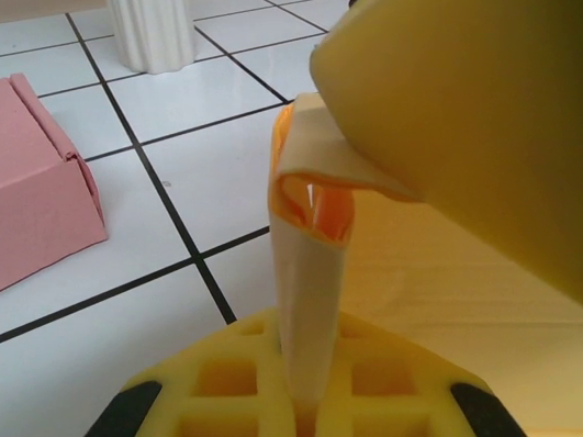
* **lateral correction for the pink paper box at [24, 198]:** left
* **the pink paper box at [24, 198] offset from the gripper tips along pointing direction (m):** 0.071
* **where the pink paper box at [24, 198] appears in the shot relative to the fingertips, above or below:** above
